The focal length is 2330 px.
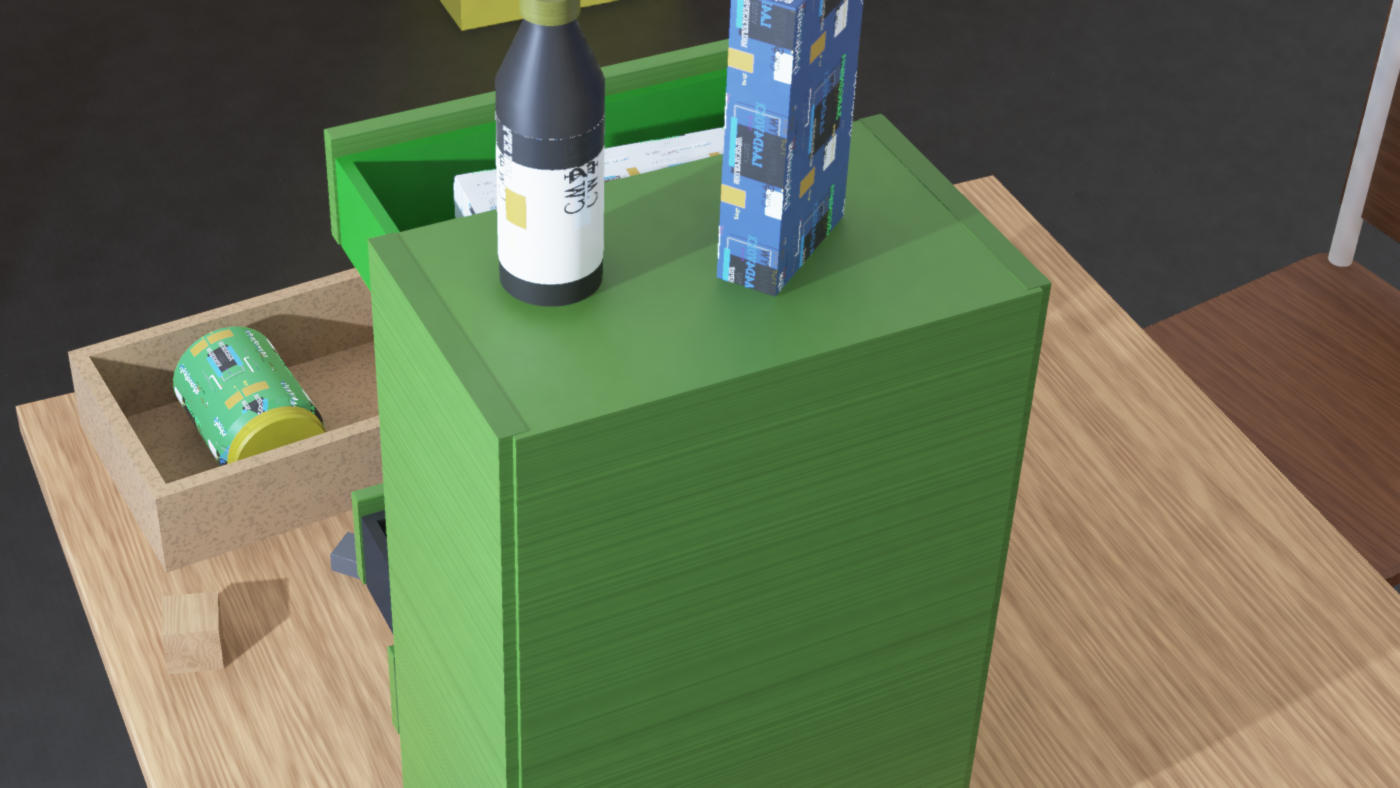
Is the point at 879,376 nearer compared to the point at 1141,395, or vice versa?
the point at 879,376

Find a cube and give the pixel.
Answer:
[192, 632]

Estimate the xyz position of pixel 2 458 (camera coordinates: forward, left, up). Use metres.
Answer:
(3.095, 0.927, -0.086)

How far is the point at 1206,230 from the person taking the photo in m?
3.61

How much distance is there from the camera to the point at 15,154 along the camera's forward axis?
11.990 feet

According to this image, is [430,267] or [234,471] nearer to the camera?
[430,267]

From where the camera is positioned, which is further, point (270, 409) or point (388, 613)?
point (270, 409)

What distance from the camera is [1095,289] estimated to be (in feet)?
6.91

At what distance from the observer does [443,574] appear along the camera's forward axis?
4.297 feet

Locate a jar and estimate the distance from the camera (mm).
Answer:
(242, 395), 1806 mm

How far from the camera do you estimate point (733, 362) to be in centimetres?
119.9

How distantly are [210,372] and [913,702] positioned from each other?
0.69 metres

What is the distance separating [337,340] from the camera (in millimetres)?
1981

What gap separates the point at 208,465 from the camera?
1.87m

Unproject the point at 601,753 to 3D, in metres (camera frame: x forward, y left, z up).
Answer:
(1.320, 0.056, -0.204)

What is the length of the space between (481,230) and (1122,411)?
0.84m

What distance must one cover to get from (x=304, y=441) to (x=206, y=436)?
0.09m

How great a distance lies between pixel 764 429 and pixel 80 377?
81.6cm

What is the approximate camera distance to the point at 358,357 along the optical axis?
1.98m
